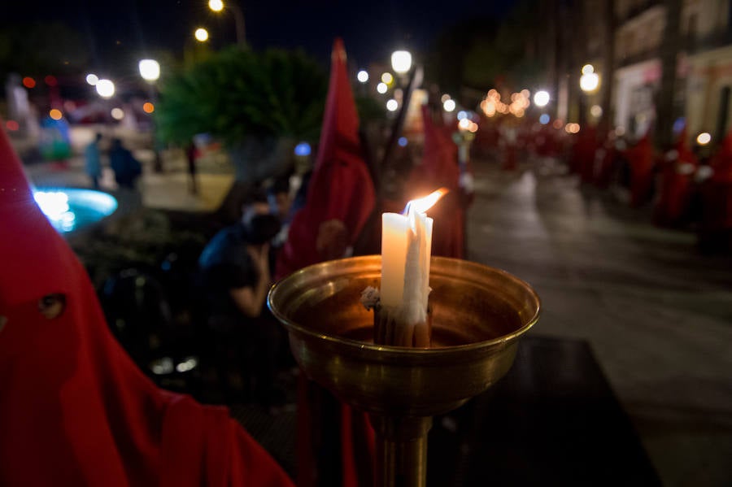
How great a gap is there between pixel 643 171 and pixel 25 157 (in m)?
26.9

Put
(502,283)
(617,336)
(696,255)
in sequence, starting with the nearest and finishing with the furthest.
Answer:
(502,283) → (617,336) → (696,255)

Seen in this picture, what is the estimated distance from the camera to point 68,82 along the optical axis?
28.4 meters

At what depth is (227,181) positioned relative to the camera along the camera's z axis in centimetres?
1575

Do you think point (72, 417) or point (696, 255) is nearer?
point (72, 417)

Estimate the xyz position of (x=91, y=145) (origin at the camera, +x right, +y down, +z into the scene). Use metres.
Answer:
(-5.71, -2.03, 10.38)

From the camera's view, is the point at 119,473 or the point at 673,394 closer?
the point at 119,473

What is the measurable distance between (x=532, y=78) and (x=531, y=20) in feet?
30.6

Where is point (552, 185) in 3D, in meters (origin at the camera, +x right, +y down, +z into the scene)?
(5.90, -1.82, 15.76)

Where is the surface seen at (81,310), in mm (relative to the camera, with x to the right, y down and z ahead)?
(-722, 171, 1267)

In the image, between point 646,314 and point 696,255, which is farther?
point 696,255

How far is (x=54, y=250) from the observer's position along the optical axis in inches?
46.1

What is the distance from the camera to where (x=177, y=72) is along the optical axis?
3.78 m

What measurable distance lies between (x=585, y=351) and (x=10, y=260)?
15.4ft

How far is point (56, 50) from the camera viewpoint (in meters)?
32.6

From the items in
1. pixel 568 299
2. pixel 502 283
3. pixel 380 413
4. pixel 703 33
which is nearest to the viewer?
pixel 380 413

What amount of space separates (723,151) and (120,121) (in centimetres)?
4074

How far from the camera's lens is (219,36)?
83.2 inches

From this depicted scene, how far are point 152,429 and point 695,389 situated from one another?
4318mm

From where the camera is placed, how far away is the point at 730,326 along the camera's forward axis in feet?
17.2

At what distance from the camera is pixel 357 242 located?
2.02m

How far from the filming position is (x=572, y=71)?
52.3ft

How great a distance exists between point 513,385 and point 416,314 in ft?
12.3
